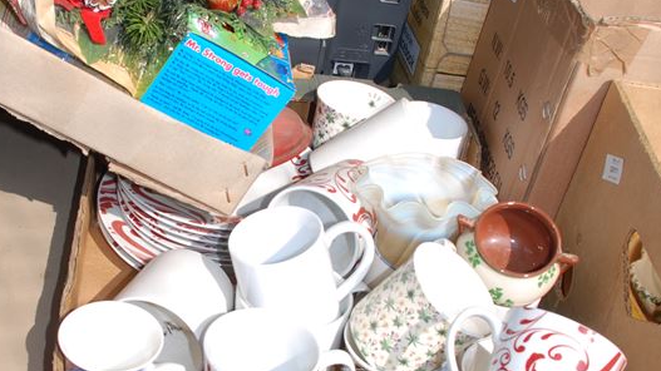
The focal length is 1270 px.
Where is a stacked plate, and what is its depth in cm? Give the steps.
Location: (156, 223)
Edge pixels: (95, 204), (226, 245)
Size in the image = sqrt((226 - 95)^2 + (245 - 204)^2) = 137 px
True size: about 11.4 cm
Depth = focal length * true size / size in the image = 1270 * 11.4 / 137 = 105.7 cm
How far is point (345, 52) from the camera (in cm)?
134.0
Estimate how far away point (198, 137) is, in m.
0.998
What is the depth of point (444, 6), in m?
1.280
